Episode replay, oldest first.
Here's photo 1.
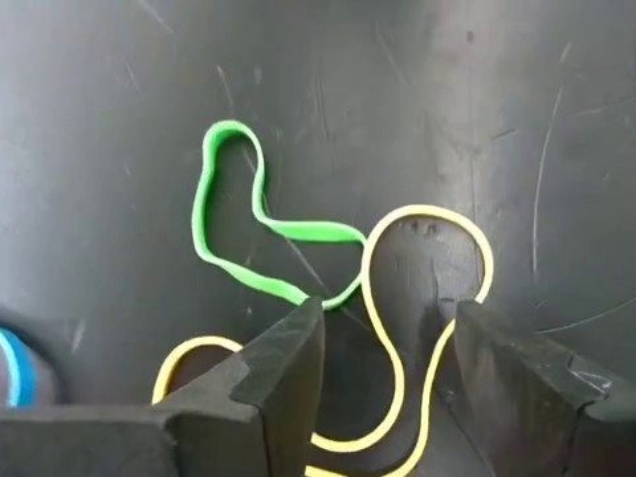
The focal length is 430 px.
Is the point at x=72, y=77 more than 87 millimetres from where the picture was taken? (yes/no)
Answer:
Yes
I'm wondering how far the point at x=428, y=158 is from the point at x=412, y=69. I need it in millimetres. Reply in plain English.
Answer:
My estimate is 30 millimetres.
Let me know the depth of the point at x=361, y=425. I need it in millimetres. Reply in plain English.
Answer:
It's 127 millimetres away.
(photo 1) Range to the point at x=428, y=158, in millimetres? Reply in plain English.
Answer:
That's 133 millimetres.
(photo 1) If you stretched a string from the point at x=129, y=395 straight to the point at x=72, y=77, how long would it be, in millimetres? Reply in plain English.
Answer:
~106 millimetres
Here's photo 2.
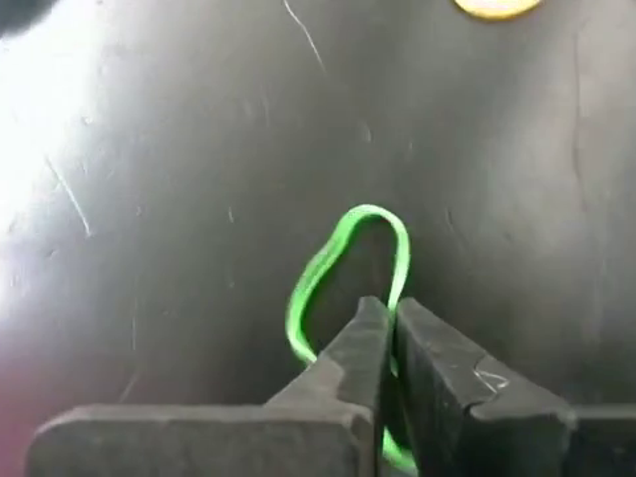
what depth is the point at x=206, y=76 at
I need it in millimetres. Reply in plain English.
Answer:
Depth: 127 millimetres.
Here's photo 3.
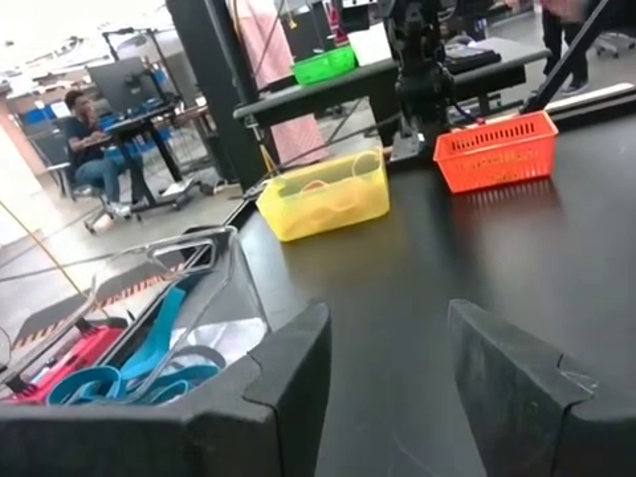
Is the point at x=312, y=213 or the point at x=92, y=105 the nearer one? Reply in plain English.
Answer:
It's the point at x=312, y=213.
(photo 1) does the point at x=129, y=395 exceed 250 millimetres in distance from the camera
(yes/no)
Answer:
No
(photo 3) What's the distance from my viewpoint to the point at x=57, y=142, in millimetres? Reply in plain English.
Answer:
About 4525 millimetres.
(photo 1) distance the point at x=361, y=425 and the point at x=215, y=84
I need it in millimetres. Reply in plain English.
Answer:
Around 118 millimetres.
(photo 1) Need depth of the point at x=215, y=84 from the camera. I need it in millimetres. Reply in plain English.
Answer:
144 millimetres or so.
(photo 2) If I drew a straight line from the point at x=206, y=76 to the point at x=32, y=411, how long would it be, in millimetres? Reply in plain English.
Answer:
Somewhere around 109 millimetres.
